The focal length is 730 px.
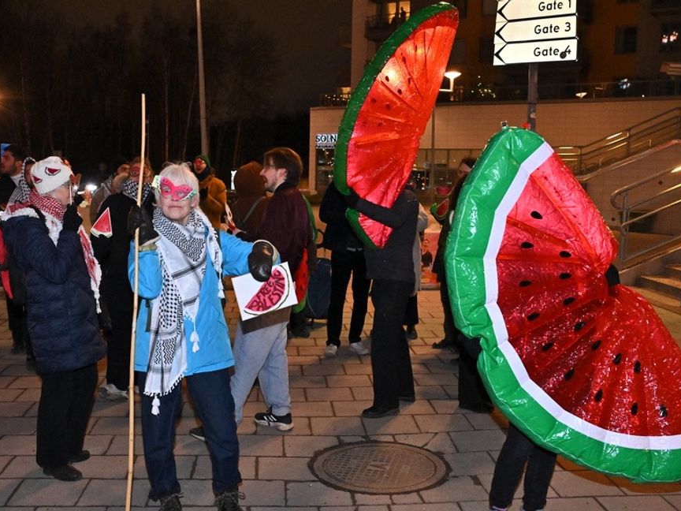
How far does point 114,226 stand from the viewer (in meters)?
5.08

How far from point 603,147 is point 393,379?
21029mm

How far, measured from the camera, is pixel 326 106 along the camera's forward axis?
124ft

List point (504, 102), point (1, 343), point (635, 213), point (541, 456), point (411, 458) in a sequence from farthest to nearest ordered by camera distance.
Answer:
point (504, 102) → point (635, 213) → point (1, 343) → point (411, 458) → point (541, 456)

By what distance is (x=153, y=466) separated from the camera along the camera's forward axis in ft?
12.1

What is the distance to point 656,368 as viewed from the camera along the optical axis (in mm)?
3027

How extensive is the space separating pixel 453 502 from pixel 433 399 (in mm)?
1747

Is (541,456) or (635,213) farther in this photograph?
(635,213)

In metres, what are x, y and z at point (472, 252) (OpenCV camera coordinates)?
(0.52, -0.01, 2.92)

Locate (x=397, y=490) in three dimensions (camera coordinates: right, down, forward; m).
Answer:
(0.33, 1.34, 4.17)

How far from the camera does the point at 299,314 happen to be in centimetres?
772

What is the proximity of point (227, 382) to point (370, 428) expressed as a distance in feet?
5.67

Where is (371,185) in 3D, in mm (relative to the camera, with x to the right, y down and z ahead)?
(205, -462, 4836)

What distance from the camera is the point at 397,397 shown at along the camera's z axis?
5.43m

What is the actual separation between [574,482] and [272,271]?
216cm

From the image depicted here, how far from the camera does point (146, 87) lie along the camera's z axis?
143 ft

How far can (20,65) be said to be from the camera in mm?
38975

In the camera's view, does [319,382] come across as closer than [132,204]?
No

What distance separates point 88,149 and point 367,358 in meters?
45.1

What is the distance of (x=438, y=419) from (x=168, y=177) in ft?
9.39

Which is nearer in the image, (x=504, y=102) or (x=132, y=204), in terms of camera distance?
(x=132, y=204)

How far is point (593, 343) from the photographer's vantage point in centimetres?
303

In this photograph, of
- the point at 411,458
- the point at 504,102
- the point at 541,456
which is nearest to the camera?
the point at 541,456
